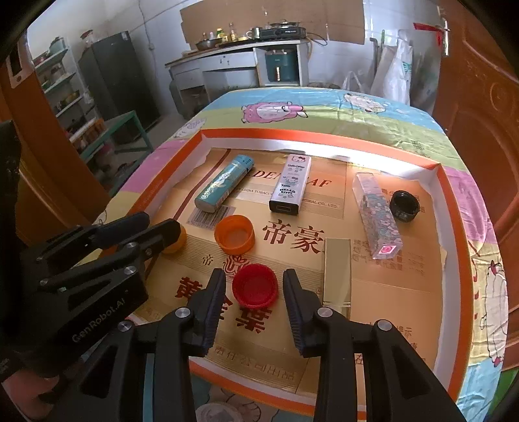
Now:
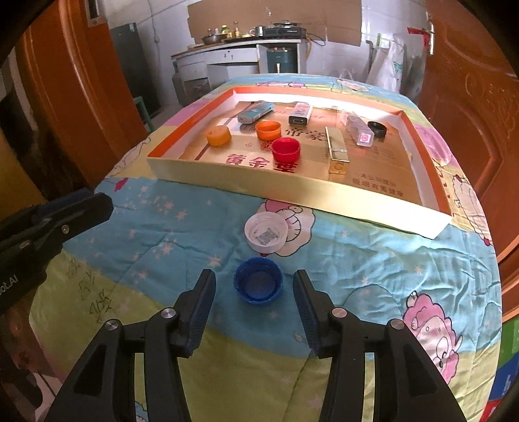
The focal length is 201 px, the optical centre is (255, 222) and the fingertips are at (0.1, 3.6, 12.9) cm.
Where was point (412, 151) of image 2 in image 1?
[448, 244]
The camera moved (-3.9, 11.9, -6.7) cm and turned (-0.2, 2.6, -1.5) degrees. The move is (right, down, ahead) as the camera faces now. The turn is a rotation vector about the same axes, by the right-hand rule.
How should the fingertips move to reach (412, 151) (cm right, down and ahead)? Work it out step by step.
Same point in image 1: (448, 244)
Lens distortion: too large to triangulate
Depth by eye ≈ 18.5 cm
Right of the camera ≈ 20.0 cm
Down from the camera ≈ -9.1 cm
Offset = (right, down, depth) - fingertips = (20.0, -9.1, 18.5) - (0.1, 3.6, 12.9) = (19.9, -12.7, 5.6) cm
Between the fingers? no
